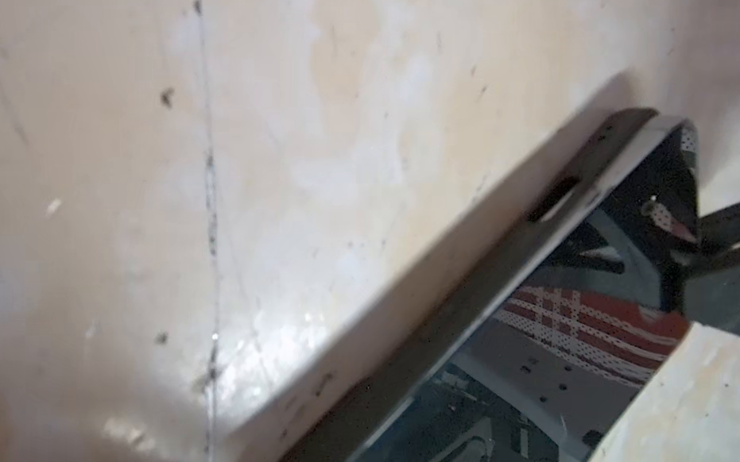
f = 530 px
(1) Less than 26 centimetres between the lens and the black case @ (425, 337)?
Solution: Yes.
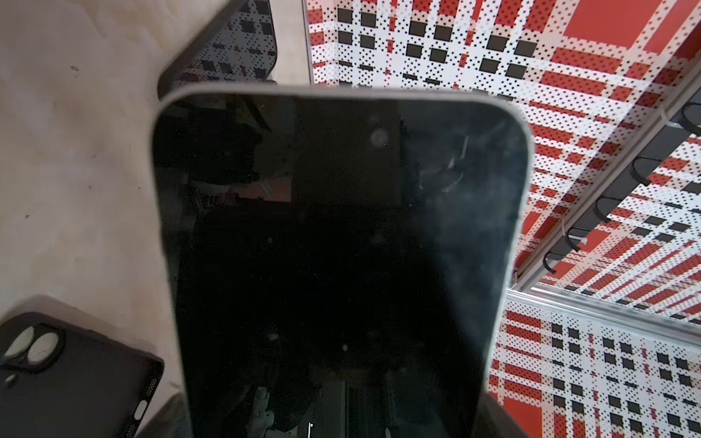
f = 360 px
(2) Less than 170 centimetres between the lens and the spot at (610, 264)?
Solution: Yes.
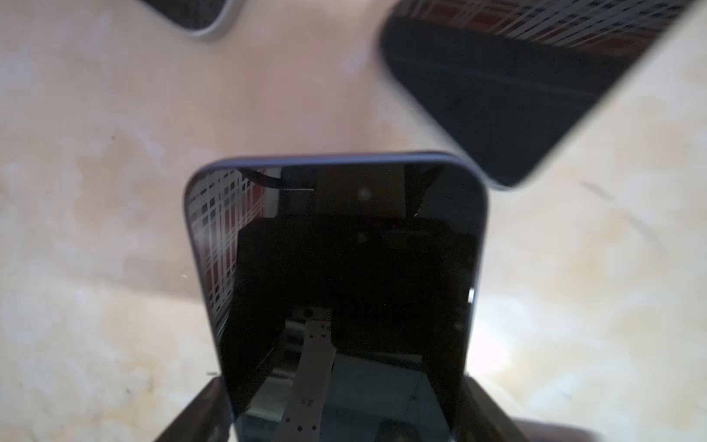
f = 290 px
(3) Less than 5 centimetres between the lens and the spot at (356, 134)?
Solution: No.
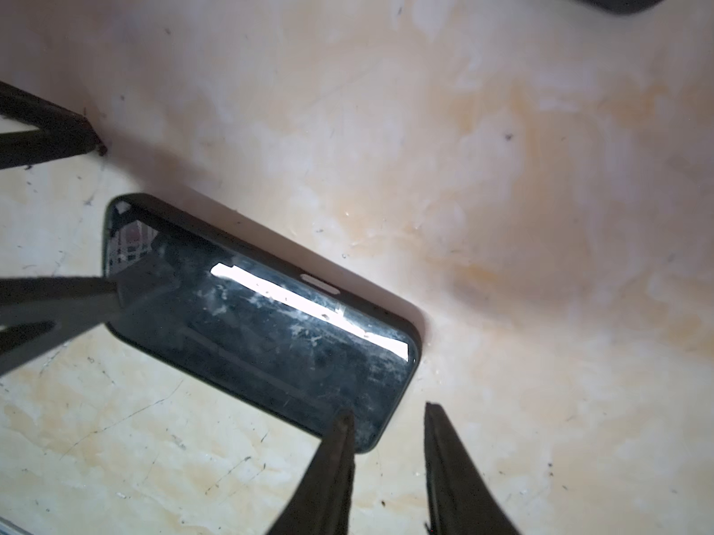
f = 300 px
(4) Less than 8 centimetres between the lens and the spot at (74, 349)?
Solution: No.
